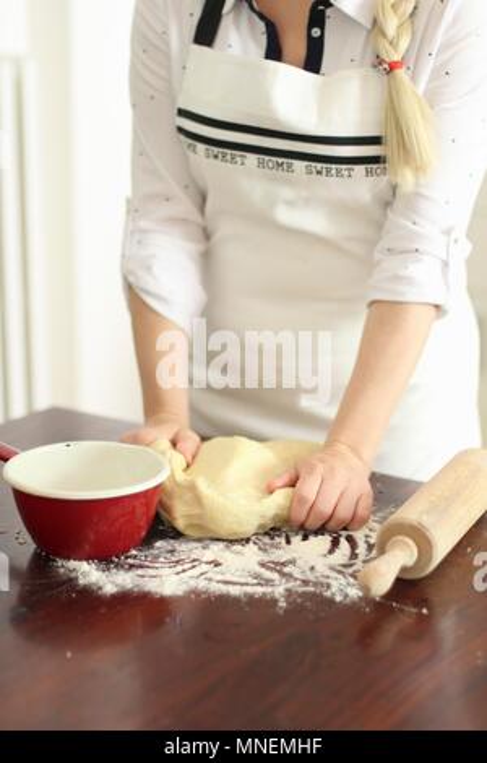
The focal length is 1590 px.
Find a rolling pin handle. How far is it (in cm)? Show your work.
Position in the image: (388, 565)
Edges: (364, 591), (411, 541)
Size in the image = √((411 − 364)² + (591 − 541)²) = 69 px
Actual size ≈ 6.5 cm
Depth = focal length × actual size ÷ size in the image = 1590 × 6.5 ÷ 69 = 149.8 cm
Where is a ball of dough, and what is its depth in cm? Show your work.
Position in the image: (229, 486)
Edges: (161, 504), (318, 448)
Size in the image = √((318 − 161)² + (504 − 448)²) = 167 px
Actual size ≈ 17.8 cm
Depth = focal length × actual size ÷ size in the image = 1590 × 17.8 ÷ 167 = 169.5 cm
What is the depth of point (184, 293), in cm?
207.5
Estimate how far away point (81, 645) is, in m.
1.46
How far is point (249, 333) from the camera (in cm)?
210.0
